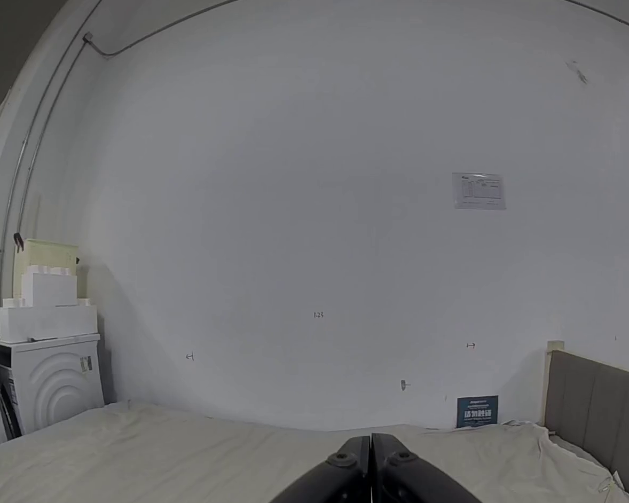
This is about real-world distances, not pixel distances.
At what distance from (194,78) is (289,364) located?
1737 mm

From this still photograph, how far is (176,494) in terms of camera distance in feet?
1.876

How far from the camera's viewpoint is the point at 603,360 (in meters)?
0.836

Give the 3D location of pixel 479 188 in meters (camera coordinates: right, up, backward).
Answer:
(0.667, 0.285, -1.124)

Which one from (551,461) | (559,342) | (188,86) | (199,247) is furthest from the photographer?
(188,86)

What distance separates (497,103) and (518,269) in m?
0.803

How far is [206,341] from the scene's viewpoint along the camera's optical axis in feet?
4.313

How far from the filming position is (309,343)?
118.9 centimetres

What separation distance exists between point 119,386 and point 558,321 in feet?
7.437

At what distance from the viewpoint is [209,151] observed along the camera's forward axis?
1.491 metres

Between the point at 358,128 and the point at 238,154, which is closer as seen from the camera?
the point at 358,128

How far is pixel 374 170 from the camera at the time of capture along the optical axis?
1249 mm

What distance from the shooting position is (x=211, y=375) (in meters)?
1.282

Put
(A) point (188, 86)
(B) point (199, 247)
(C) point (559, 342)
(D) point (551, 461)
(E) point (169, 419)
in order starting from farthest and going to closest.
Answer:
1. (A) point (188, 86)
2. (B) point (199, 247)
3. (E) point (169, 419)
4. (C) point (559, 342)
5. (D) point (551, 461)

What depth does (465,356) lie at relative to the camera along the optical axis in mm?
1021

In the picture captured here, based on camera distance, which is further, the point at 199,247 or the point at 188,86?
the point at 188,86

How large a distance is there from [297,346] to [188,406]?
668mm

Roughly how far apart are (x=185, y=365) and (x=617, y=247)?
2126 millimetres

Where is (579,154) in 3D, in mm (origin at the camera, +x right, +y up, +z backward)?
(1200, 539, -1022)

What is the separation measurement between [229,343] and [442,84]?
1.545m

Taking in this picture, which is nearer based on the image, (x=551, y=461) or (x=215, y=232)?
(x=551, y=461)

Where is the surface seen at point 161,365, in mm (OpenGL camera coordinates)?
(-803, -532, -1368)

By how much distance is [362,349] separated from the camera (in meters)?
1.132
